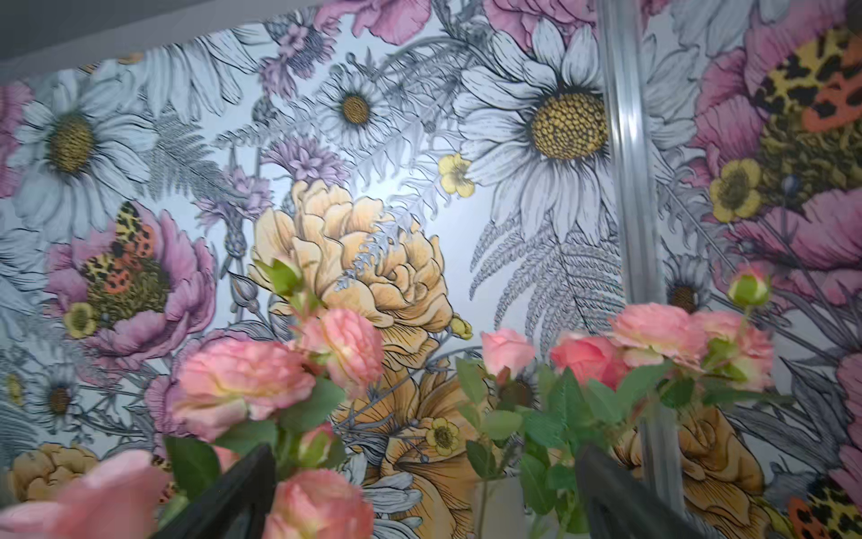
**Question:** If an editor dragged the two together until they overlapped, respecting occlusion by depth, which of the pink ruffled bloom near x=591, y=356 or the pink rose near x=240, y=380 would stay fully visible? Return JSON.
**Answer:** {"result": "the pink rose"}

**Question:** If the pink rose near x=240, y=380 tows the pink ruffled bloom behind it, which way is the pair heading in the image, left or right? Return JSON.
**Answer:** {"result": "left"}

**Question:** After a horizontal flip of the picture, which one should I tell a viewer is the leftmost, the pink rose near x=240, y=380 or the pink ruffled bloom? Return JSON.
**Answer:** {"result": "the pink ruffled bloom"}

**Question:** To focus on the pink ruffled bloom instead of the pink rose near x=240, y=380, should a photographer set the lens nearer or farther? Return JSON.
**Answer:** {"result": "farther"}

